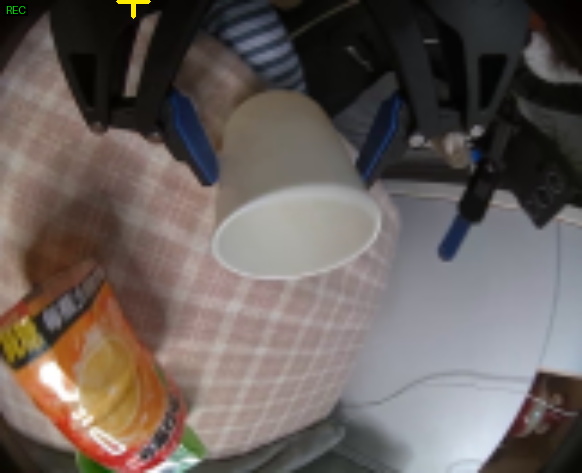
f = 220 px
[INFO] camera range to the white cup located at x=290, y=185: 6.9 centimetres.
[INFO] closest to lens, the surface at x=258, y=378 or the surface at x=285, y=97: The surface at x=285, y=97.
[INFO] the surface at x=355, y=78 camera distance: 26.6 centimetres.
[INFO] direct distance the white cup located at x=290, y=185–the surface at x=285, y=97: 6.7 centimetres.
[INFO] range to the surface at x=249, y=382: 18.2 centimetres.
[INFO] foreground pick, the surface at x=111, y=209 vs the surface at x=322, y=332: The surface at x=111, y=209.
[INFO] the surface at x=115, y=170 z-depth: 8.7 centimetres.
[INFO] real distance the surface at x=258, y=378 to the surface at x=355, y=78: 41.4 centimetres.
